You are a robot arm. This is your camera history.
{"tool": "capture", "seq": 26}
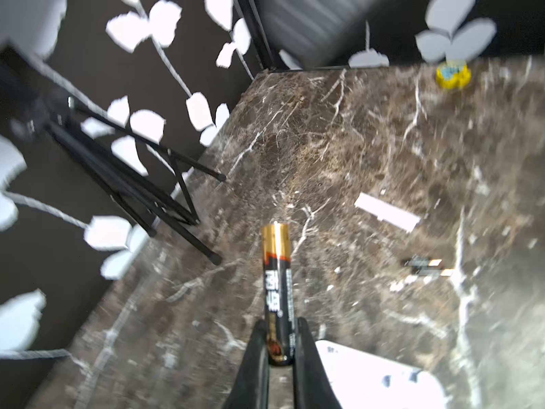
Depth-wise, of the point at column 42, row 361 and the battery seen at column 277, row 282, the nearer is the battery seen at column 277, row 282.
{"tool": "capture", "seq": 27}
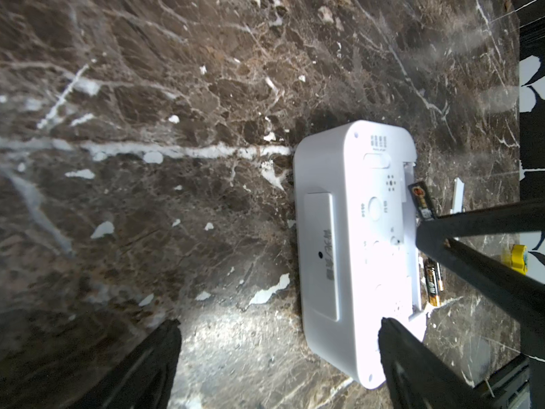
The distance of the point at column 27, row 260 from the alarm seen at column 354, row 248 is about 0.135 m.
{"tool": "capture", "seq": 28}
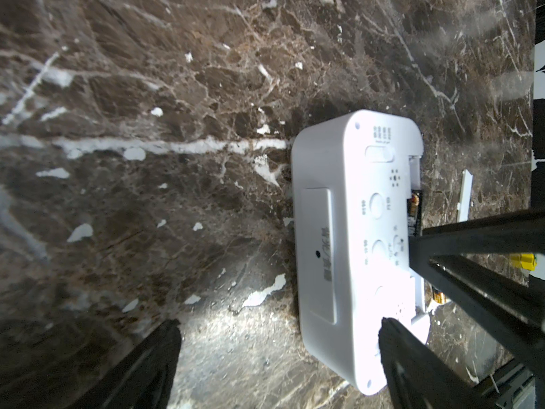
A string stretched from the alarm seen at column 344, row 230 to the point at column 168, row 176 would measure 0.086 m.
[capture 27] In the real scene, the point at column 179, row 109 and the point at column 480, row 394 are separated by 0.510 m, point to point.
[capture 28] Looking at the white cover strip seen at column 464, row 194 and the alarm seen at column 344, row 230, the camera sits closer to the alarm.
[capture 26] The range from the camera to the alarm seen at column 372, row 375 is 0.251 m.
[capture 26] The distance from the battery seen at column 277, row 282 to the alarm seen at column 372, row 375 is 0.252 m.
